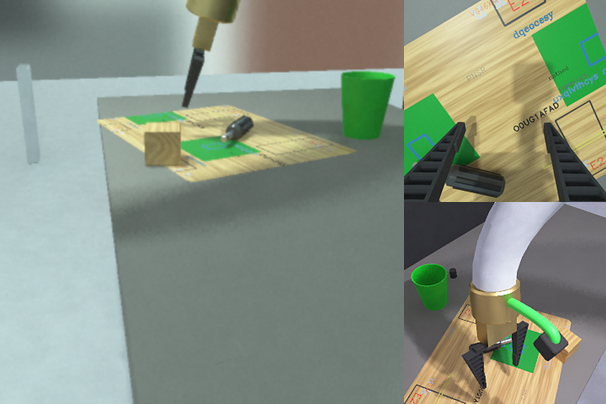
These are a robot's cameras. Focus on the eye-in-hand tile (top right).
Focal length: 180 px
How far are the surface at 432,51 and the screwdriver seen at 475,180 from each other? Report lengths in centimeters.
About 14.8 centimeters.
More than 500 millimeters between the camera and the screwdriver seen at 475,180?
No.
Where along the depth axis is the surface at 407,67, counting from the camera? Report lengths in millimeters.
About 194 millimeters.
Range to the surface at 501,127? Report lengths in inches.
About 8.7 inches.
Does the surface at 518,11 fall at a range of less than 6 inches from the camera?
No.
